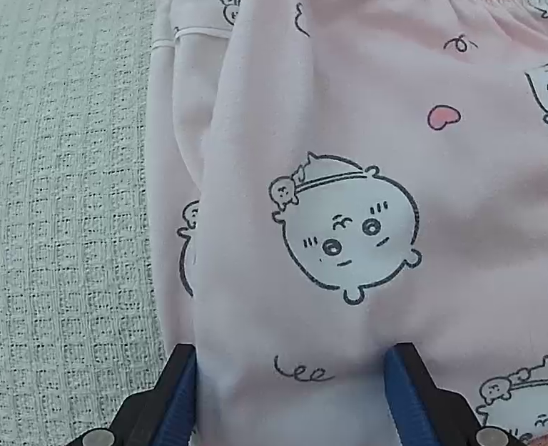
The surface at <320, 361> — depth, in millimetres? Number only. 109
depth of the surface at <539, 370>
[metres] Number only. 0.114
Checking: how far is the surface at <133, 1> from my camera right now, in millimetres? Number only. 186
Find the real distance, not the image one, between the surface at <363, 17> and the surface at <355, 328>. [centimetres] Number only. 11.6
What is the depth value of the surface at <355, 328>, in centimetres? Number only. 11.1
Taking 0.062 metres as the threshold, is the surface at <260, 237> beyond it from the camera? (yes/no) Yes.
